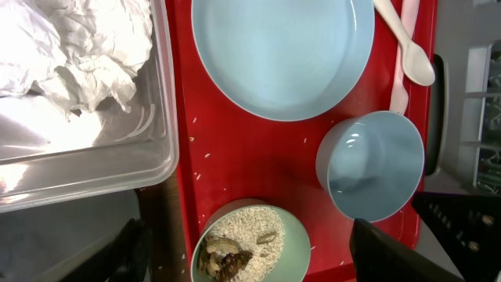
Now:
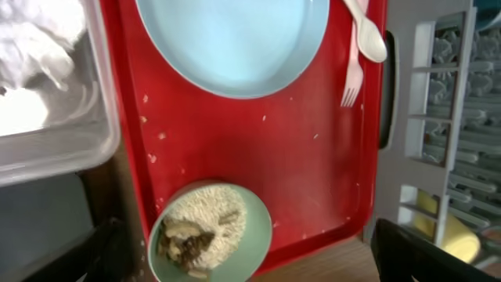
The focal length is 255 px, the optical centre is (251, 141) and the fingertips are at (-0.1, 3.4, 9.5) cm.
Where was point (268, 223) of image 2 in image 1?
[306, 246]
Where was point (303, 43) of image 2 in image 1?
[346, 67]
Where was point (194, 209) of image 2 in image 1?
[234, 227]
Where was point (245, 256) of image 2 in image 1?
[282, 277]
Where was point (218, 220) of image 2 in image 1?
[257, 240]
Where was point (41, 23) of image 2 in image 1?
[113, 55]
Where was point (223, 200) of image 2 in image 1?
[262, 220]
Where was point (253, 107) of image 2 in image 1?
[294, 130]
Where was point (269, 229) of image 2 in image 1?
[308, 251]
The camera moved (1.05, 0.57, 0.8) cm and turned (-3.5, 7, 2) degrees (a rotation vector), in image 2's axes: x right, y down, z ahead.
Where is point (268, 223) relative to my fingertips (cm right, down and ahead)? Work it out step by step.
In image 1: (306, 246)
Lens distortion: small
Without the rotation = (306, 246) rotated by (3.5, -7, -2) degrees = (276, 225)
Shift in x = 276 - 268 = 8 px, too small to triangulate
Depth by eye ≈ 26.8 cm
Right of the camera = (x - centre x) · depth / focal length = (268 - 251) · 26.8 / 255 = 1.8 cm
Down from the camera = (y - centre y) · depth / focal length = (223 - 141) · 26.8 / 255 = 8.6 cm
Offset = (right, down, depth) - fingertips = (1.8, 8.6, 26.8) - (-0.1, 3.4, 9.5) = (1.9, 5.2, 17.3) cm
Would closing now pinch that exact spot? no
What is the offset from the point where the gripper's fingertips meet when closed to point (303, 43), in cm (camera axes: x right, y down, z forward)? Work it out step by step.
In image 1: (346, 67)
Lens distortion: small
Without the rotation = (346, 67) rotated by (3.5, -7, -2) degrees = (311, 50)
Shift in x = 311 - 303 = 8 px, too small to triangulate
Depth by eye ≈ 27.2 cm
Right of the camera = (x - centre x) · depth / focal length = (303 - 251) · 27.2 / 255 = 5.5 cm
Down from the camera = (y - centre y) · depth / focal length = (43 - 141) · 27.2 / 255 = -10.5 cm
Offset = (right, down, depth) - fingertips = (5.5, -10.5, 27.2) - (-0.1, 3.4, 9.5) = (5.6, -13.9, 17.7) cm
Would closing now pinch that exact spot? no
